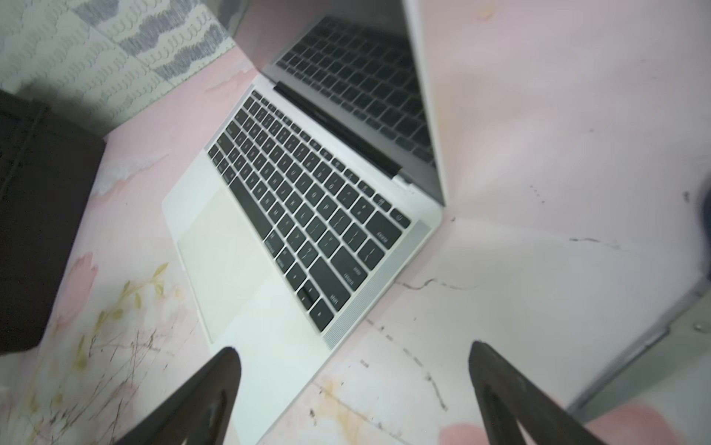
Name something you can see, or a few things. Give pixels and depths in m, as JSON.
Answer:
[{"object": "laptop", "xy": [292, 216], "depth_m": 0.229}]

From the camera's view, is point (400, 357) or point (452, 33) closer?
point (400, 357)

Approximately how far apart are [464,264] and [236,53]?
452 millimetres

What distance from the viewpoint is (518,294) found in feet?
0.470

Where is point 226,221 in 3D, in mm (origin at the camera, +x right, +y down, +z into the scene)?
(-137, 4, 271)

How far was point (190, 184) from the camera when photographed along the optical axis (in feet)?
1.077

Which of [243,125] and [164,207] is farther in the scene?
[164,207]

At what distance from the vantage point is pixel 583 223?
0.140 metres

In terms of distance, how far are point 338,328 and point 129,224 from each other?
1.319 ft

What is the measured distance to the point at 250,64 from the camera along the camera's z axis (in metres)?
0.372

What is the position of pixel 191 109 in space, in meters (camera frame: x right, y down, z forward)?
(-0.267, -0.168, 0.413)

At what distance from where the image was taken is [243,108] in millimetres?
326

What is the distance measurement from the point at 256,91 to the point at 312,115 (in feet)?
0.384

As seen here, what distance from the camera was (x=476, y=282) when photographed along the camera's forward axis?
0.155 m

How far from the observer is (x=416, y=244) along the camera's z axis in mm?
169

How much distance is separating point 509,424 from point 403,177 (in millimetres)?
142

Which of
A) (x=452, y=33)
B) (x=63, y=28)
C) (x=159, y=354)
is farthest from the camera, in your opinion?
(x=63, y=28)

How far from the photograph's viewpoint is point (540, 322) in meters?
0.135
